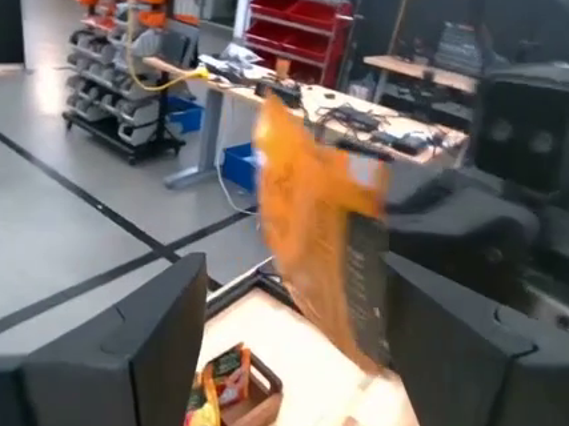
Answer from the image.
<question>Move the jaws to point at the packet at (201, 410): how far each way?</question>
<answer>Left: 6.9 cm, down: 32.6 cm</answer>
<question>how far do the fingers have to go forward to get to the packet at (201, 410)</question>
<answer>Roughly 27.0 cm</answer>
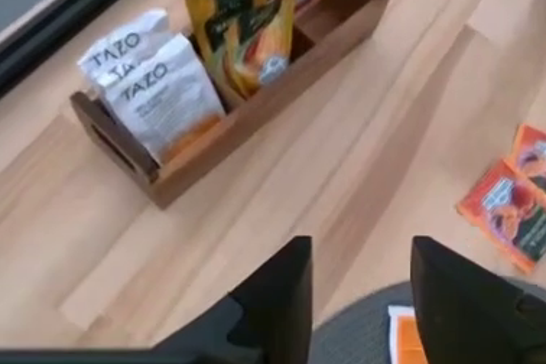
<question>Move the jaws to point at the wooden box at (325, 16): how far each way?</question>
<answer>Left: 0.8 cm, up: 4.9 cm</answer>
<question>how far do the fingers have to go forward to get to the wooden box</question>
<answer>Roughly 33.5 cm</answer>
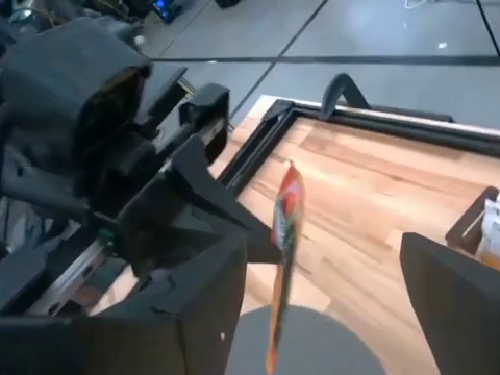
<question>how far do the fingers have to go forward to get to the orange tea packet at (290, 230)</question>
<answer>Roughly 3.6 cm</answer>
